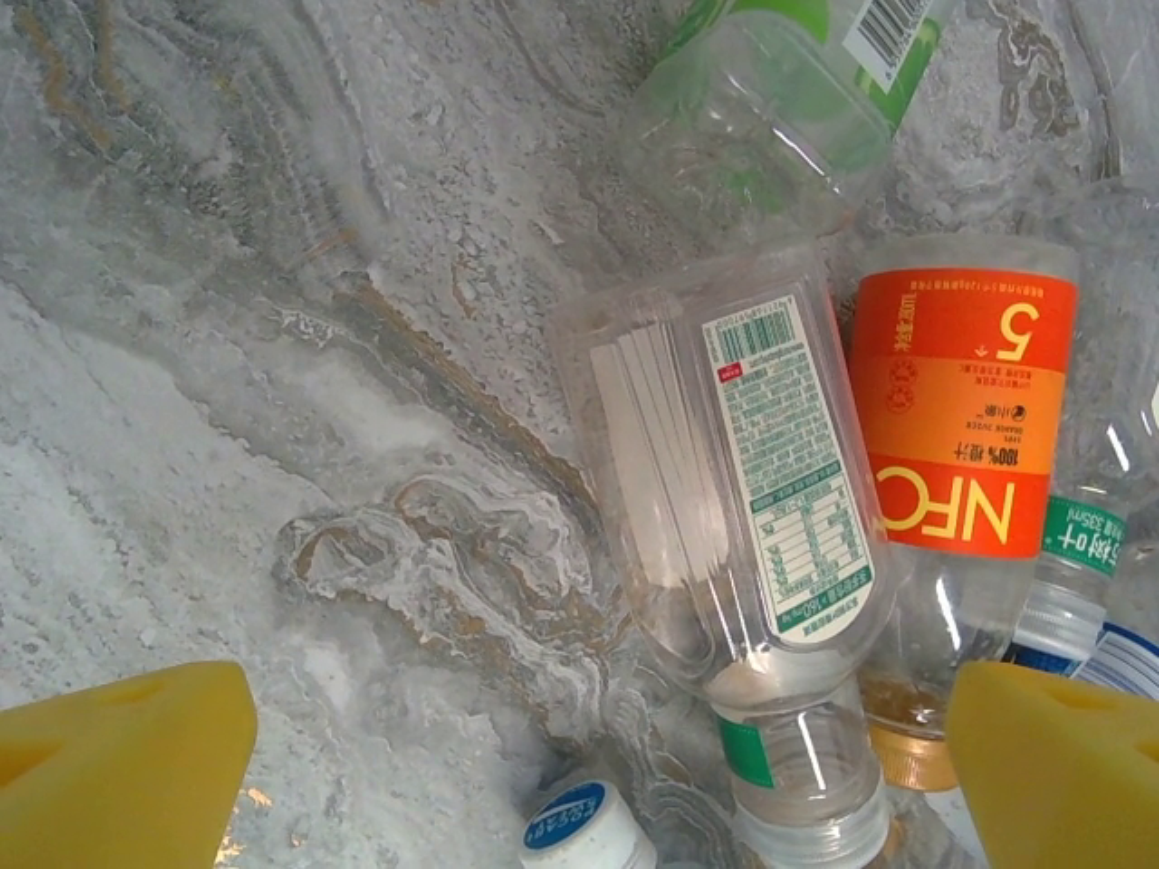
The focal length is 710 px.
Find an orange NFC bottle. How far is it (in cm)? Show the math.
Pixel: (964, 324)
Edges: (906, 787), (975, 235)
Size in pixels = sqrt((975 - 906)^2 + (787 - 235)^2) = 556 px
Physical size: about 15.7 cm
Depth = focal length * physical size / size in pixels = 710 * 15.7 / 556 = 20.0 cm
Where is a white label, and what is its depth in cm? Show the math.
Pixel: (803, 515)
Edges: (748, 310), (832, 634)
Size in pixels = sqrt((832 - 748)^2 + (634 - 310)^2) = 335 px
Physical size: about 7.6 cm
Depth = focal length * physical size / size in pixels = 710 * 7.6 / 335 = 16.1 cm
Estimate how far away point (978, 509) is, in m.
0.187
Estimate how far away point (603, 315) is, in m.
0.164
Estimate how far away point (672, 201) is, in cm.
20.6
